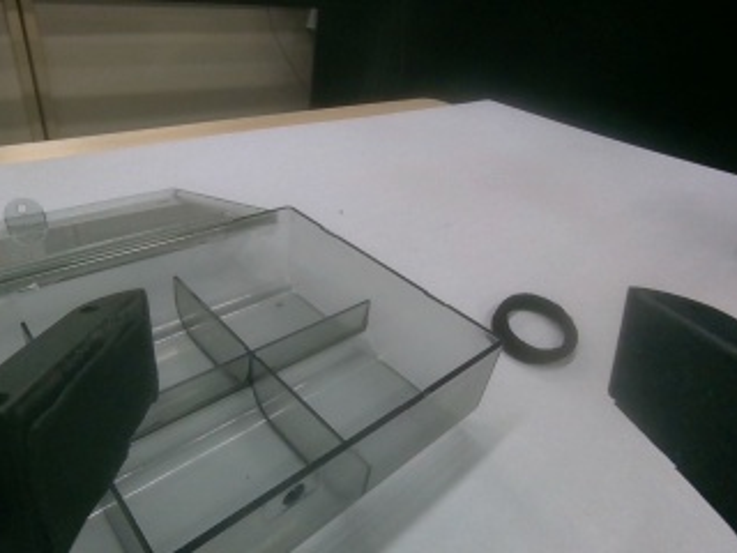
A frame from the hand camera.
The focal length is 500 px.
[request] The spot at (x=348, y=342) and the spot at (x=717, y=155): which of them is farther from the lens?
[reply] the spot at (x=717, y=155)
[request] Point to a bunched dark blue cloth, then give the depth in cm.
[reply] not found
[request] Give a pixel on the box, and its distance along the optical axis in cm.
[reply] (x=330, y=346), 21.3 cm
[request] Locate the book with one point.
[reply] not in frame
